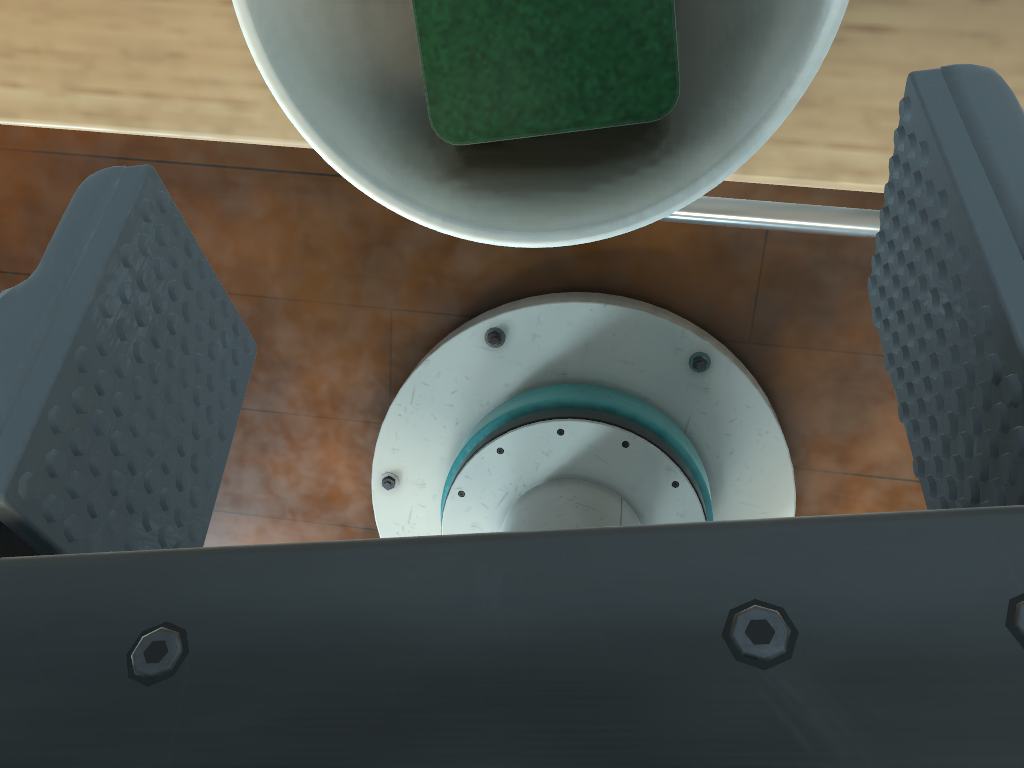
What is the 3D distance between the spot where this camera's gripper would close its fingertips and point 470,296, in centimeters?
102.8

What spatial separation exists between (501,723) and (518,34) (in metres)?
0.203

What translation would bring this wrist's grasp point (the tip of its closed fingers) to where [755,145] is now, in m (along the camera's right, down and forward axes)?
(0.056, -0.036, 0.093)

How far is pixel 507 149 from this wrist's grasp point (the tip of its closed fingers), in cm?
14.8

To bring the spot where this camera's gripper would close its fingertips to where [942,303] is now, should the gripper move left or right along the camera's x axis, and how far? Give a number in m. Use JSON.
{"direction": "right", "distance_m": 0.045}

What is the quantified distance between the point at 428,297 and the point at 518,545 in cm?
110.3

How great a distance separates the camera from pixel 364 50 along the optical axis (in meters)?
0.263

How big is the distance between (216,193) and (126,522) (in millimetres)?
1116

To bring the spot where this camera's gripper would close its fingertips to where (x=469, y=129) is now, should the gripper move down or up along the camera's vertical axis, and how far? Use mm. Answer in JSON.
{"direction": "up", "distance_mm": 45}

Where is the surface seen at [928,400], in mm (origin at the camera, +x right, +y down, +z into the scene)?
(49, 2, 109)

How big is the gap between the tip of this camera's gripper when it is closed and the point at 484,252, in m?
1.011

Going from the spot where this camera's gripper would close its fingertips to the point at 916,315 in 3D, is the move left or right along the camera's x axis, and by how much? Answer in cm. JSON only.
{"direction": "right", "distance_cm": 4.6}

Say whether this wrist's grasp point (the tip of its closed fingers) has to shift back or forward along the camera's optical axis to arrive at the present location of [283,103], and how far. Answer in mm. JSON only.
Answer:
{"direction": "forward", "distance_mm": 104}

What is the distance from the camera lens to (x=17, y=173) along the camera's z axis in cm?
117.4

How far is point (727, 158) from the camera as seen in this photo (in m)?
0.226

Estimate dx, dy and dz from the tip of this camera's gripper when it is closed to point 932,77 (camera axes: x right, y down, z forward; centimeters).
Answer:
(4.6, -1.4, -2.4)

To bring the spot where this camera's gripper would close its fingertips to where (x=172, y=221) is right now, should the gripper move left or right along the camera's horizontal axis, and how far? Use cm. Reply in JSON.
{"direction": "left", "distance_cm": 4.9}

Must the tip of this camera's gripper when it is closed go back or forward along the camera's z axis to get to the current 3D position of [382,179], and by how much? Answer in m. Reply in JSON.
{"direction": "forward", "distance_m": 0.114}

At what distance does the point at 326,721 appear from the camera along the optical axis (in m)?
0.063

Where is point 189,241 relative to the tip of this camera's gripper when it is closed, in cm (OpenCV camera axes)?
(-4.7, 0.1, 0.0)
